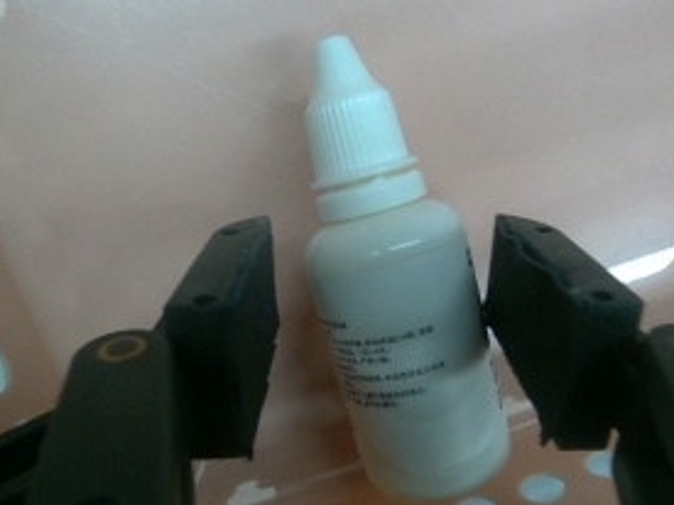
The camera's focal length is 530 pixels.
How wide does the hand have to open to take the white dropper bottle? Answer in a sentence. I'd estimate 2.7 cm.
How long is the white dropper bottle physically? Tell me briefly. 8.3 cm, roughly.
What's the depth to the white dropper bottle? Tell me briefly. About 9.0 cm from the camera.
